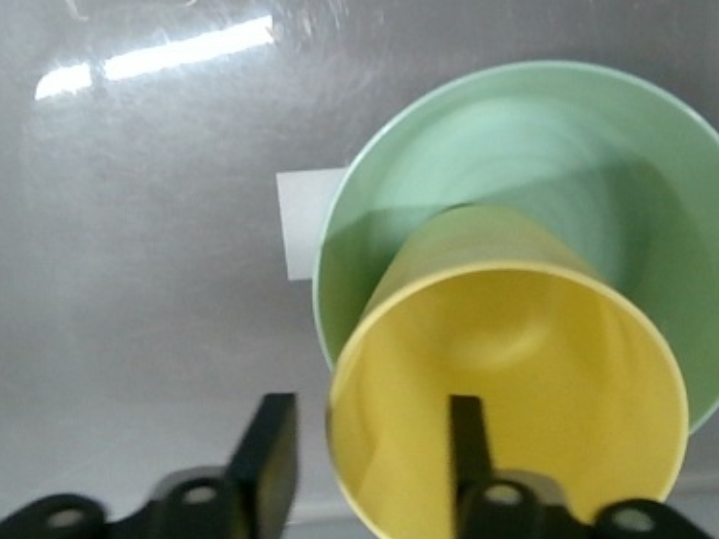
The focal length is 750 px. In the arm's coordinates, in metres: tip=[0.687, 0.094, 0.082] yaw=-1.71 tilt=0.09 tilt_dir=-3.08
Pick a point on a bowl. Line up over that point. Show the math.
Bowl: at (641, 198)
Going straight down, the gripper lands at: (370, 460)
Offset right in the picture ≈ 0.083 m
Offset up in the picture ≈ 0.045 m
Picture right, in the arm's axes = (cos(yaw), sin(yaw)) = (cos(-1.71), sin(-1.71)) = (-0.139, -0.990)
Picture up, in the arm's axes = (-sin(yaw), cos(yaw)) = (0.990, -0.139)
Move = offset right × picture right + offset up × picture up = 0.083 × (-0.139, -0.990) + 0.045 × (0.990, -0.139) = (0.033, -0.088) m
Target = tip + move = (0.687, 0.094) + (0.033, -0.088) = (0.720, 0.006) m
Distance to move = √(0.033² + (-0.088)²) = 0.094 m
Lined up before the move (within 0.02 m)? 0.094 ≥ 0.02, so no
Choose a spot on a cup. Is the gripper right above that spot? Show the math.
Cup: at (516, 390)
Going straight down, the gripper lands at: (370, 460)
Offset right in the picture ≈ 0.042 m
Offset up in the picture ≈ -0.010 m, after correcting for the viewing angle (in raw pixels, the point is above the landing spot)
Picture right, in the arm's axes = (cos(yaw), sin(yaw)) = (cos(-1.71), sin(-1.71)) = (-0.139, -0.990)
Picture up, in the arm's axes = (-sin(yaw), cos(yaw)) = (0.990, -0.139)
Move = offset right × picture right + offset up × picture up = 0.042 × (-0.139, -0.990) + (-0.010) × (0.990, -0.139) = (-0.016, -0.040) m
Target = tip + move = (0.687, 0.094) + (-0.016, -0.040) = (0.671, 0.054) m
Distance to move = √((-0.016)² + (-0.040)²) = 0.043 m
Lined up (within 0.02 m)? 0.043 ≥ 0.02, so no
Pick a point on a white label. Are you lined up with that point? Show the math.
White label: at (300, 221)
Going straight down, the gripper lands at: (370, 460)
Offset right in the picture ≈ -0.025 m
Offset up in the picture ≈ 0.039 m
Picture right, in the arm's axes = (cos(yaw), sin(yaw)) = (cos(-1.71), sin(-1.71)) = (-0.139, -0.990)
Picture up, in the arm's axes = (-sin(yaw), cos(yaw)) = (0.990, -0.139)
Move = offset right × picture right + offset up × picture up = -0.025 × (-0.139, -0.990) + 0.039 × (0.990, -0.139) = (0.042, 0.019) m
Target = tip + move = (0.687, 0.094) + (0.042, 0.019) = (0.729, 0.113) m
Distance to move = √(0.042² + 0.019²) = 0.046 m
Lined up (within 0.02 m)? 0.046 ≥ 0.02, so no
